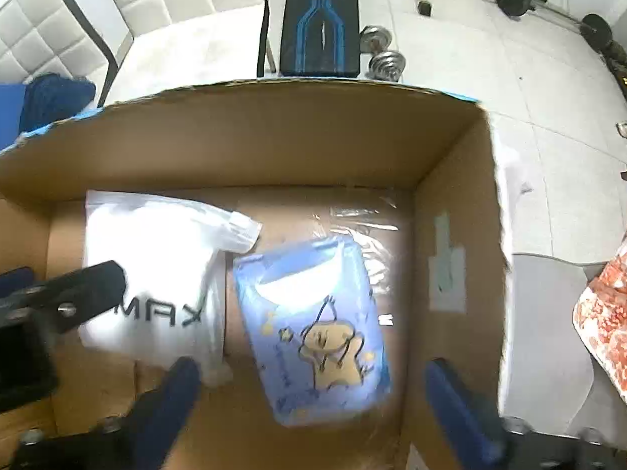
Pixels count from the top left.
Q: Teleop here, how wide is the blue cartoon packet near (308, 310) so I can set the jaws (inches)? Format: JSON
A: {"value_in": 2.7}
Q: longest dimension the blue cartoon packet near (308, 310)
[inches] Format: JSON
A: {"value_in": 3.9}
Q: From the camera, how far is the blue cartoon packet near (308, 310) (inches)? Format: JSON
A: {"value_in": 6.5}
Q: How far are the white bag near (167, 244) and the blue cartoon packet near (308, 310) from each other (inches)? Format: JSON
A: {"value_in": 3.4}
